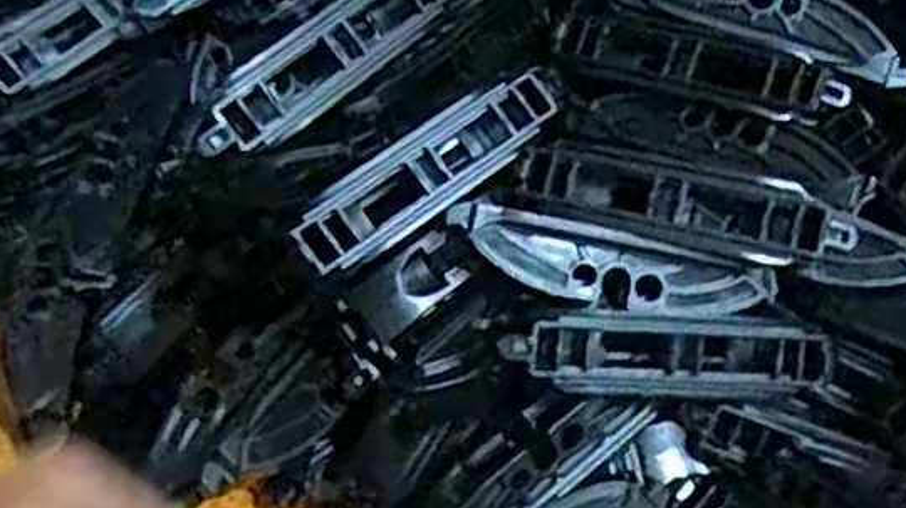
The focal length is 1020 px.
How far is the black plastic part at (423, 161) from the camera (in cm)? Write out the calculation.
Endpoints: (304, 255), (549, 88)
True size ≈ 7.3 cm
Size in pixels = √((549 - 304)² + (255 - 88)²) = 297 px
Depth = focal length × true size / size in pixels = 1020 × 7.3 / 297 = 25.1 cm
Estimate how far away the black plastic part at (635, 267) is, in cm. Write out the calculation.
Endpoints: (448, 223), (774, 297)
True size ≈ 8.2 cm
Size in pixels = √((774 - 448)² + (297 - 223)²) = 334 px
Depth = focal length × true size / size in pixels = 1020 × 8.2 / 334 = 25.0 cm
